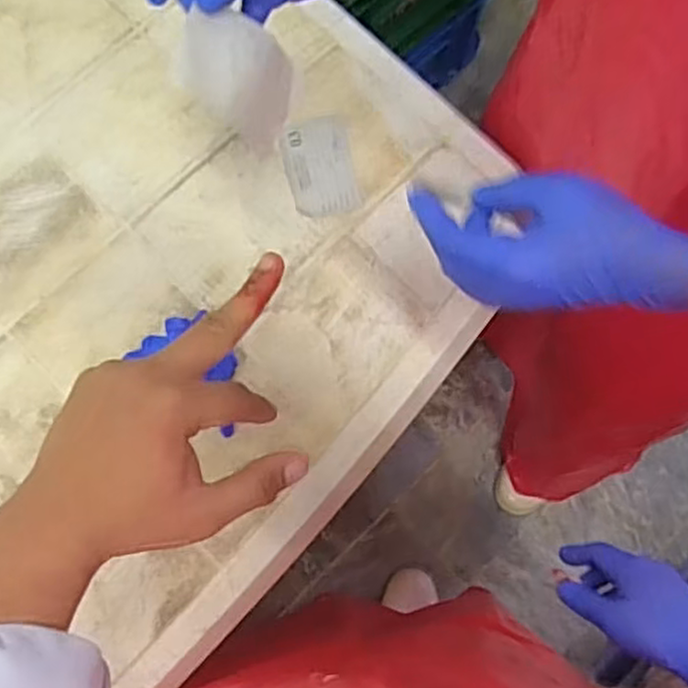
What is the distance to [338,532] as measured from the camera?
1372 millimetres

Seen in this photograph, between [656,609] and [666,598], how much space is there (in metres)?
0.013

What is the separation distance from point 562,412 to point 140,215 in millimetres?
678

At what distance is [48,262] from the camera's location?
764mm

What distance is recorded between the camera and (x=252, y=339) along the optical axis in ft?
2.461

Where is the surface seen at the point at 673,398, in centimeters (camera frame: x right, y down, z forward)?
(46.3, 7.7, 103.9)

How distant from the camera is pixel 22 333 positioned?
74.6cm

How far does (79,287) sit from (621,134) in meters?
0.539

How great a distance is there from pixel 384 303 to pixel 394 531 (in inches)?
28.87

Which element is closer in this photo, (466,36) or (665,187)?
(665,187)

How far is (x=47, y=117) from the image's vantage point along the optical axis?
0.804 metres

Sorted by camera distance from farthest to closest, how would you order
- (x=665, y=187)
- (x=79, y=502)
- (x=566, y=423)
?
1. (x=566, y=423)
2. (x=665, y=187)
3. (x=79, y=502)

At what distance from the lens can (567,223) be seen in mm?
432

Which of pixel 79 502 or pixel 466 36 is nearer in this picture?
pixel 79 502

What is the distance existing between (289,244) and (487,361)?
0.740 meters

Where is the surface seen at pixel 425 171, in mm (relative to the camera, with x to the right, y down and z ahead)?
(88, -188, 806)

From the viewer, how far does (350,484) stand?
0.754 meters

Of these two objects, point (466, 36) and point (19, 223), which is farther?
point (466, 36)

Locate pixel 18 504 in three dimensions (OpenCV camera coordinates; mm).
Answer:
(-153, 76, 331)

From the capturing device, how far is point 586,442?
1.118 metres

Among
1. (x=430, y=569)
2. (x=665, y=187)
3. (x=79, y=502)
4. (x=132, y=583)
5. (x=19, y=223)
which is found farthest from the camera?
(x=430, y=569)

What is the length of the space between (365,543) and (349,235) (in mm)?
771

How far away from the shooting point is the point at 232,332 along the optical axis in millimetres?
364
